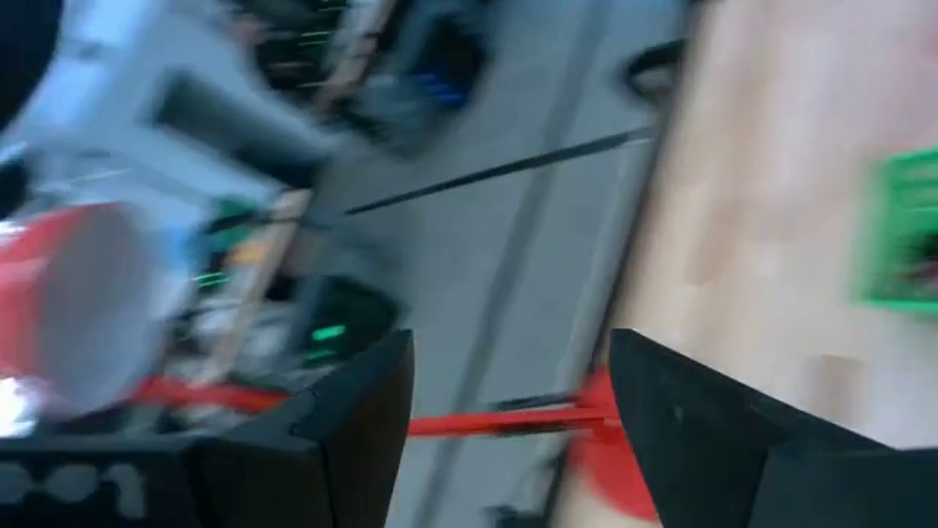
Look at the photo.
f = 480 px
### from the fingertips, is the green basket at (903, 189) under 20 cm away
no

